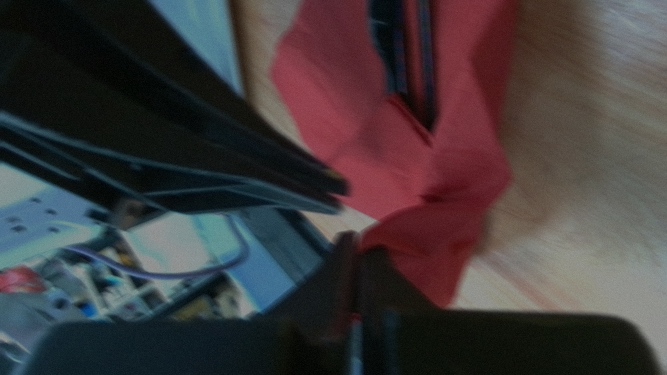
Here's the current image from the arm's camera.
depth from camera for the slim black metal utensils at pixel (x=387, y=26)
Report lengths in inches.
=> 6.4
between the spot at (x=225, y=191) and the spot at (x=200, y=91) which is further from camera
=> spot at (x=225, y=191)
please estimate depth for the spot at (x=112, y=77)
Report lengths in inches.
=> 5.7
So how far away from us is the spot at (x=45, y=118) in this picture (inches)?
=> 4.8
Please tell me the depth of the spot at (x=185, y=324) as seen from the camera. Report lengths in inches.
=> 1.4
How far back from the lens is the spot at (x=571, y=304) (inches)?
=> 6.3
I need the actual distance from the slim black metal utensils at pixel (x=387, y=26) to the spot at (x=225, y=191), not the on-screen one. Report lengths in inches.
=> 4.0
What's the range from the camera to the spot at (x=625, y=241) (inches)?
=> 5.0
